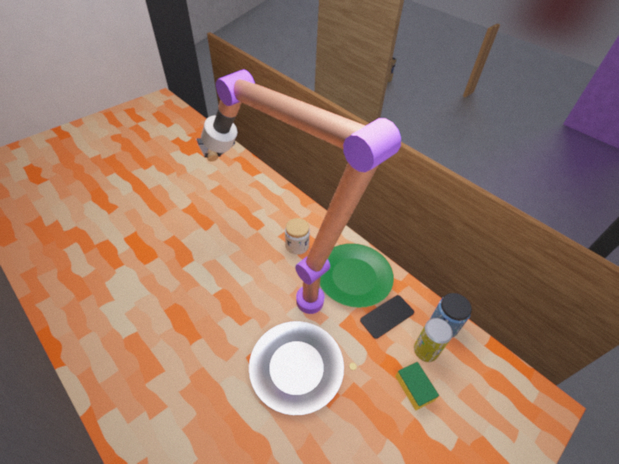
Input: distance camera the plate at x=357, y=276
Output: 114.2 centimetres
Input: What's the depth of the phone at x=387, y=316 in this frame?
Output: 105.3 centimetres
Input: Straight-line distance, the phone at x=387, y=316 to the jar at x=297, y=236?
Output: 34.4 centimetres
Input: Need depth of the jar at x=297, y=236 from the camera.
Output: 112.3 centimetres
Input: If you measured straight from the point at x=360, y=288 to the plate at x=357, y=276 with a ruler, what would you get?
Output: 4.1 centimetres
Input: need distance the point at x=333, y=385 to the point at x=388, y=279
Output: 35.9 centimetres
